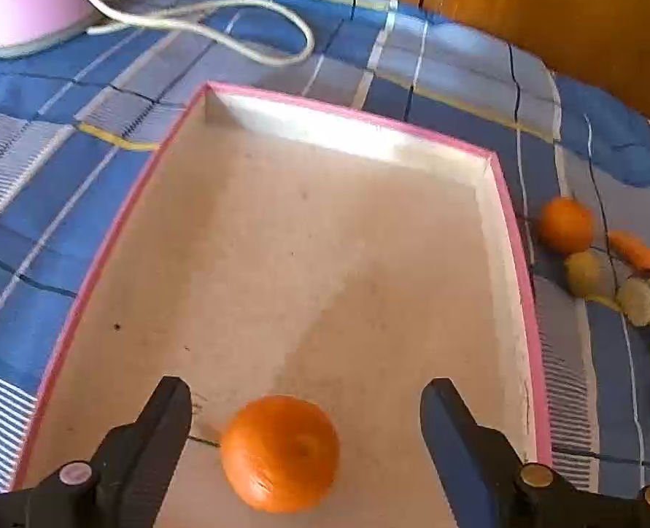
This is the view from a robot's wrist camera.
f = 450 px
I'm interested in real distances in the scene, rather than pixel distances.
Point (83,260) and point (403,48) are 31.7 cm apart.
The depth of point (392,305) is 21.1 cm.
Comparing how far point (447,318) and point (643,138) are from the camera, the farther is point (643,138).
